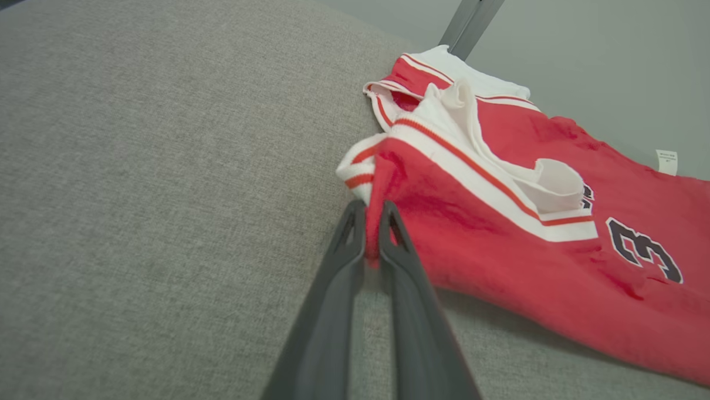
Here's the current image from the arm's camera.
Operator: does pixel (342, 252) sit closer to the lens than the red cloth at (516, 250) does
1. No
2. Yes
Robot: 2
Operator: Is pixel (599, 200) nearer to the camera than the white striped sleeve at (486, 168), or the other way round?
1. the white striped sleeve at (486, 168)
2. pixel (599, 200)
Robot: 1
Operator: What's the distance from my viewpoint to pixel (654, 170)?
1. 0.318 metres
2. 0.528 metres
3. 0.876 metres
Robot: 1
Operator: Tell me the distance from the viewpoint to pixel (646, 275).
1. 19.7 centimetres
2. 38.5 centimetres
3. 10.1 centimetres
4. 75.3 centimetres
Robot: 1
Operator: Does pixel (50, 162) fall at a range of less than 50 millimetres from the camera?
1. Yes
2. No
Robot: 2
